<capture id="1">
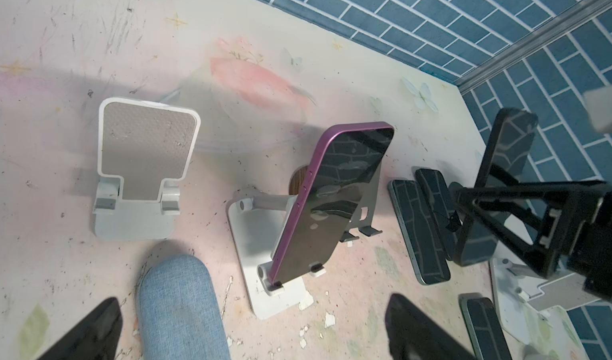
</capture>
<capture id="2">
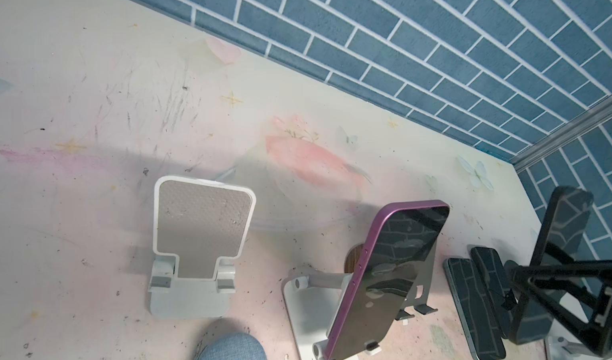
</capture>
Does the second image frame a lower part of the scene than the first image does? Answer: no
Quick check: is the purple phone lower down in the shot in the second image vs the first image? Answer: yes
